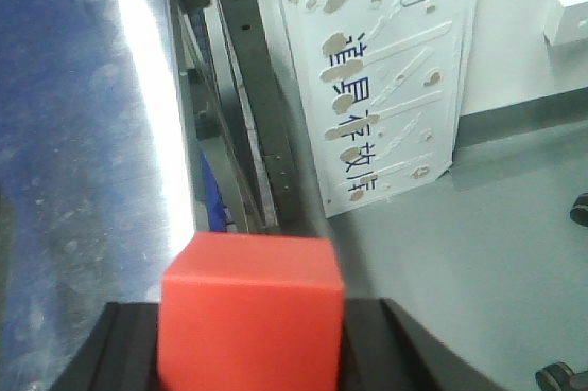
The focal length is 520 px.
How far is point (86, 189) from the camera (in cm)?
32.7
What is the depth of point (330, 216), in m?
1.243
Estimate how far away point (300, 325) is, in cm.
9.1
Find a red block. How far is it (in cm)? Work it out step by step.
Position in the image: (252, 318)
Opposite edges: (159, 334), (338, 348)
Span in the image = sqrt((338 - 159)^2 + (348 - 334)^2) = 180 px
Physical span ≈ 3.2 cm
Depth = focal length * physical span / span in the image = 520 * 3.2 / 180 = 9.2 cm
